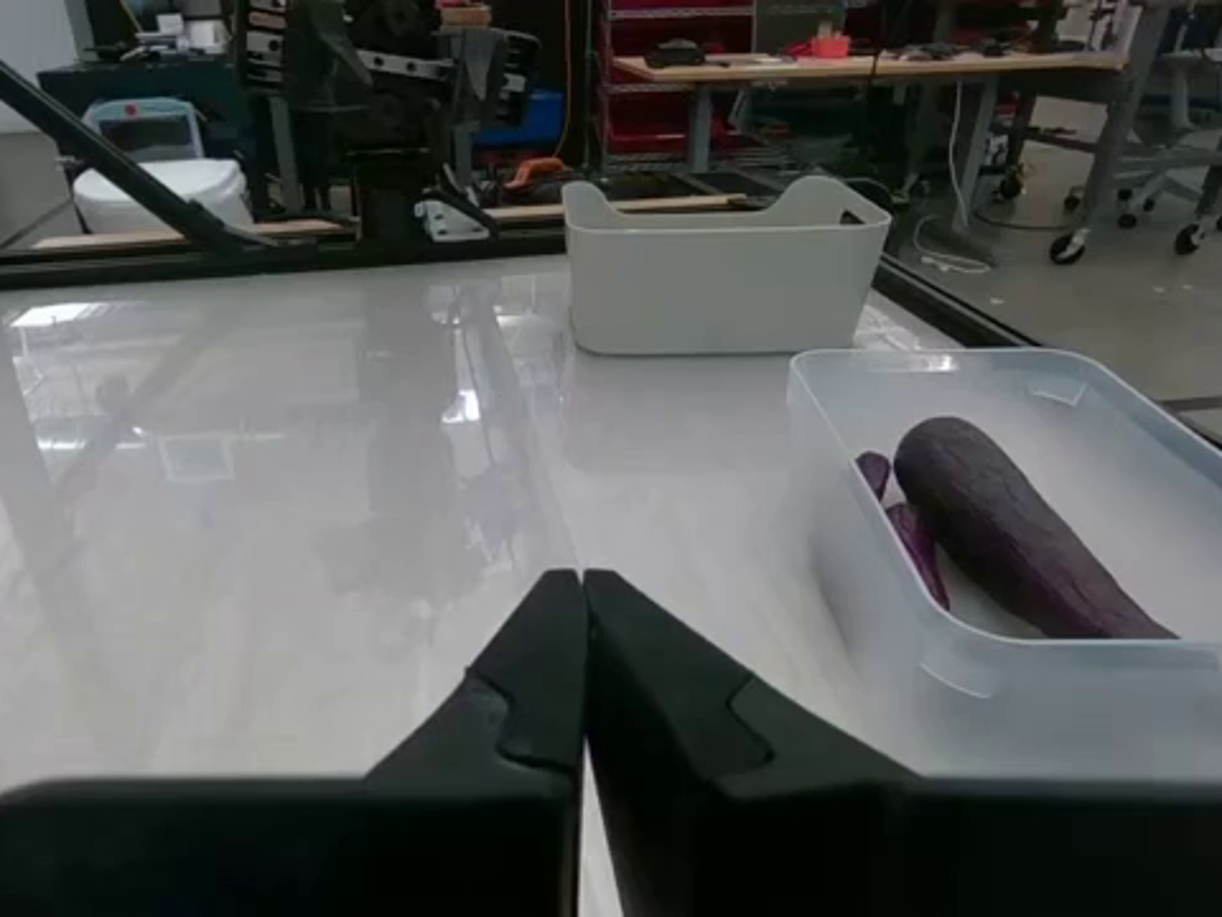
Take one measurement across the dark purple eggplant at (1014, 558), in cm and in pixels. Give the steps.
Physical span ≈ 3.5 cm
Edge pixels: (984, 587), (1059, 517)
Span in pixels = √((1059 - 984)² + (587 - 517)²) = 103 px
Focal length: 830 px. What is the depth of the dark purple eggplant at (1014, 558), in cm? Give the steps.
Depth = focal length × physical span / span in pixels = 830 × 3.5 / 103 = 28.2 cm
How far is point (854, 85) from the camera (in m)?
3.41
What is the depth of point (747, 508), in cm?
37.6
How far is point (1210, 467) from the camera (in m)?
0.28
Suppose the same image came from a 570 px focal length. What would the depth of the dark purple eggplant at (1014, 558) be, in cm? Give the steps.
Depth = focal length × physical span / span in pixels = 570 × 3.5 / 103 = 19.4 cm
